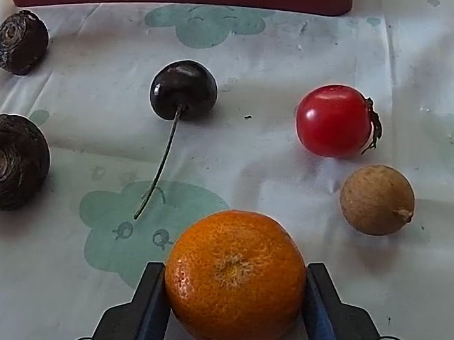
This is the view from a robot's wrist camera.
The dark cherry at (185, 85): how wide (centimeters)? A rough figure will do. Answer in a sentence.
The dark cherry at (185, 85) has a width of 3 centimeters.
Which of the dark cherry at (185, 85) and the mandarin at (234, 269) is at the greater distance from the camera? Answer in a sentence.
Of the dark cherry at (185, 85) and the mandarin at (234, 269), the one farther from the camera is the dark cherry.
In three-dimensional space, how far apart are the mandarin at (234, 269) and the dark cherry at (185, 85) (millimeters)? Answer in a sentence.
The direct distance between the mandarin at (234, 269) and the dark cherry at (185, 85) works out to 81 millimeters.
